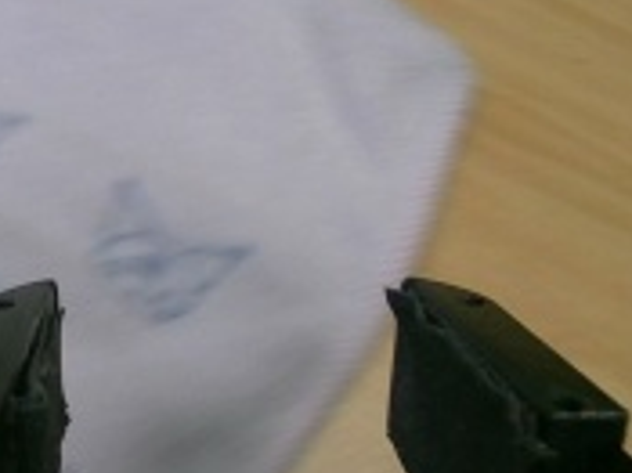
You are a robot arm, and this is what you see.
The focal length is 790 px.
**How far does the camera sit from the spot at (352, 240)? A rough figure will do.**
7 inches

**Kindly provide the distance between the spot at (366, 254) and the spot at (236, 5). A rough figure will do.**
3 inches

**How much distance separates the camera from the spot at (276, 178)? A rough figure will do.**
7 inches

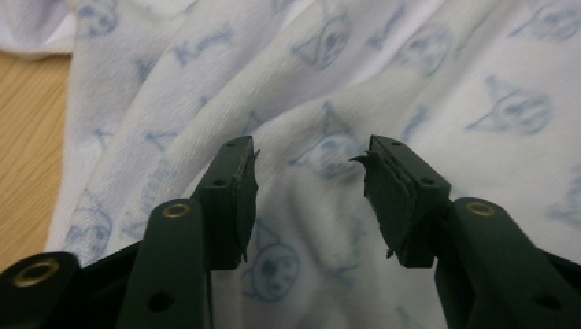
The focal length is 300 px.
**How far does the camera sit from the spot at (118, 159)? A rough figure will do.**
5 inches

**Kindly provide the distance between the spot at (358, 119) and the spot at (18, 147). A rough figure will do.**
7 inches

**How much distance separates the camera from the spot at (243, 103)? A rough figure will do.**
5 inches

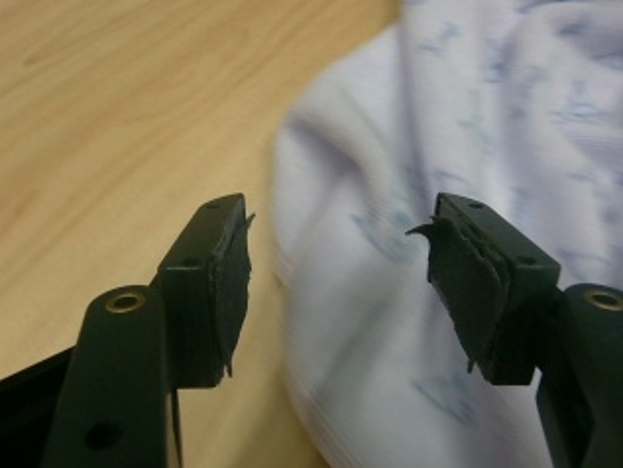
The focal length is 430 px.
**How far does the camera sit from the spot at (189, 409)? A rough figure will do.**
5 inches

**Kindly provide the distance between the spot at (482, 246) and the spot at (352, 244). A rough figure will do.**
3 inches

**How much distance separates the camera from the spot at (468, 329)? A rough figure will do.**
3 inches

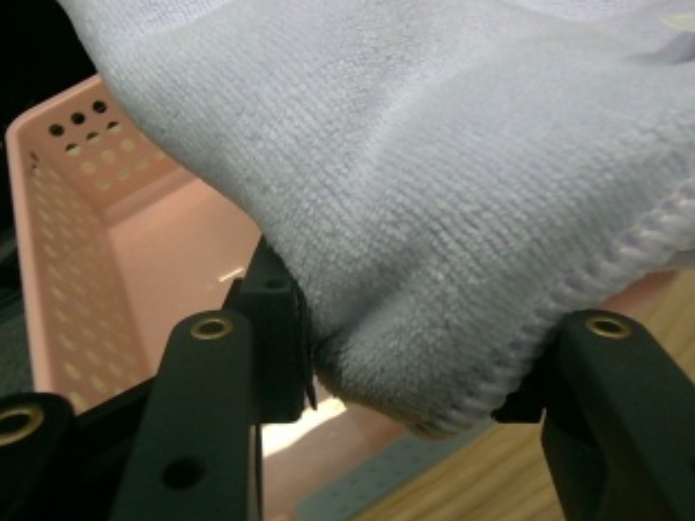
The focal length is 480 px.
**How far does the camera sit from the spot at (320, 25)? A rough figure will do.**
4 inches

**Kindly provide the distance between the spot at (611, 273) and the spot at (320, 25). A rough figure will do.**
3 inches

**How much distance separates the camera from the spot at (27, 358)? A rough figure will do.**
47 inches

